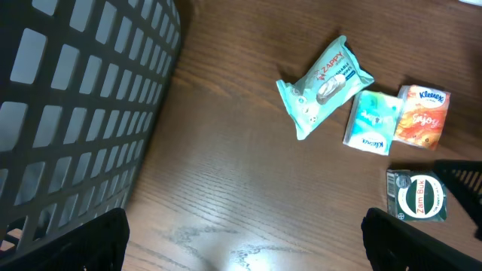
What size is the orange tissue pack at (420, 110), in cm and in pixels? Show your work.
Real span ≈ 7.2 cm
Endpoints: (412, 145), (426, 87)
Span in the image = √((426 - 412)² + (145 - 87)²) = 60 px
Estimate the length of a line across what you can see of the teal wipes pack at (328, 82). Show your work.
Real span ≈ 10.4 cm
Endpoints: (287, 112), (357, 62)
Span in the image = √((357 - 287)² + (112 - 62)²) = 86 px
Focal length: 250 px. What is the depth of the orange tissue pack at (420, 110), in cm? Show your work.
Depth = focal length × real span / span in the image = 250 × 7.2 / 60 = 30.0 cm
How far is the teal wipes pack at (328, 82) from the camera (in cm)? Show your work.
Depth = focal length × real span / span in the image = 250 × 10.4 / 86 = 30.2 cm
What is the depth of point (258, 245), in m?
0.350
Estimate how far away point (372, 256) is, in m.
0.085
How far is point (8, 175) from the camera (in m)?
0.128
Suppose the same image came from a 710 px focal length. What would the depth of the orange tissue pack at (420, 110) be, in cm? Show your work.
Depth = focal length × real span / span in the image = 710 × 7.2 / 60 = 85.2 cm
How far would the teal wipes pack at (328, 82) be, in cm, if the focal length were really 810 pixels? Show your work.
Depth = focal length × real span / span in the image = 810 × 10.4 / 86 = 98.0 cm
